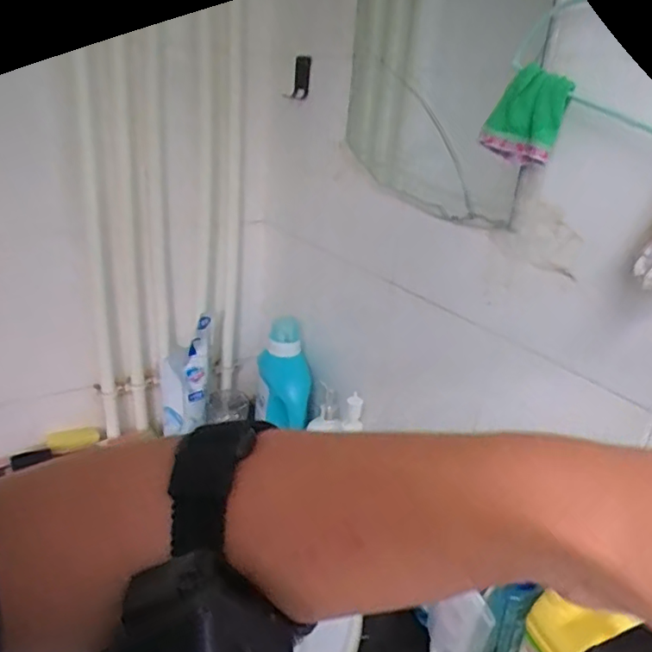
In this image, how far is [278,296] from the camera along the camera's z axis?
1096mm

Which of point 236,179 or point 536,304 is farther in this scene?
point 236,179

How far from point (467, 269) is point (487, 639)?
54.7 cm

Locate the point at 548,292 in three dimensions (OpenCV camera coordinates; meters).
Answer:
(0.229, -0.034, 0.589)

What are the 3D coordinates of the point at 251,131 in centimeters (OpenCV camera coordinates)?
(-13.2, -34.3, 101.1)

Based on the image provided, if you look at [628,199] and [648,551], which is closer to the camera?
[648,551]

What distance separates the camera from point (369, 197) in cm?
97.0

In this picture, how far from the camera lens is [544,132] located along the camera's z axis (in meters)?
0.54

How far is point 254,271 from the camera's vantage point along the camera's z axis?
3.391 feet

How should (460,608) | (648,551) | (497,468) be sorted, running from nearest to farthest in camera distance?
(648,551) → (497,468) → (460,608)

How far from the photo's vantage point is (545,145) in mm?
547

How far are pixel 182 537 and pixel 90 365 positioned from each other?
110.1 centimetres

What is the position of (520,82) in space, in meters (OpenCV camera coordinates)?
(0.187, -0.234, 0.550)

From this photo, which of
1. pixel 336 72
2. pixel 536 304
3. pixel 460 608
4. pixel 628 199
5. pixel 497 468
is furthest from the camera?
pixel 336 72

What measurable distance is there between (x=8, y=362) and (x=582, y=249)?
1.09 meters

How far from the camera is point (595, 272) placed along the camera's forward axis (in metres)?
0.56

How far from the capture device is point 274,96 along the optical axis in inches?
39.55

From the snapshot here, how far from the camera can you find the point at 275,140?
1.04m

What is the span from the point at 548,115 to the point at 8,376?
1.12m

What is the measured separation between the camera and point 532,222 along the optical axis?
0.60 m

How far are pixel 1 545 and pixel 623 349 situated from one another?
20.27 inches

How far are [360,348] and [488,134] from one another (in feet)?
1.94
